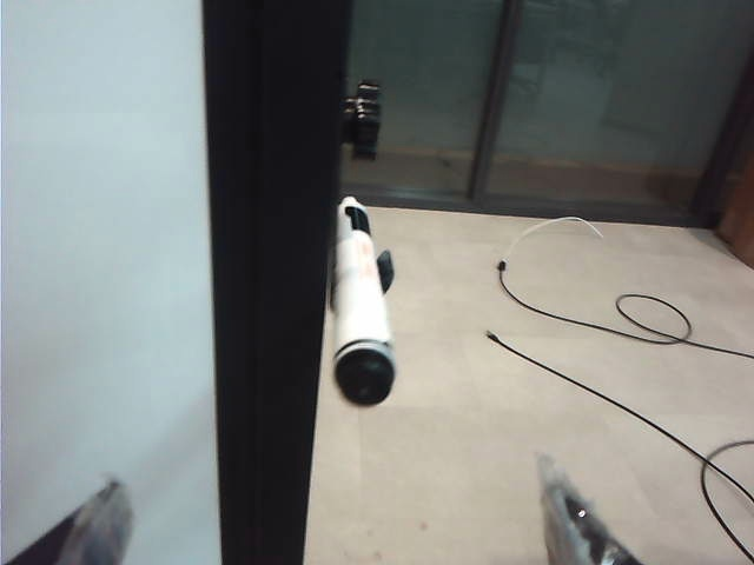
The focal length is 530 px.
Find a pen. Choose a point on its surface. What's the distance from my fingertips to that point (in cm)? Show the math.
Where the fingertips would meet: pixel (333, 489), depth ≈ 9.6 cm
Pen: pixel (359, 301), depth ≈ 15.4 cm
Ahead = object depth - fingertip depth = 15.4 - 9.6 = 5.8 cm
Right of the fingertips ≈ 0.2 cm
Down from the fingertips ≈ -3.1 cm
Total distance = sqrt(ahead^2 + right^2 + down^2) = sqrt(5.8^2 + 0.2^2 + (-3.1)^2) = 6.6 cm
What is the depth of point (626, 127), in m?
2.300
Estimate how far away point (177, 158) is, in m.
0.154
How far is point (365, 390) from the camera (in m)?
0.130
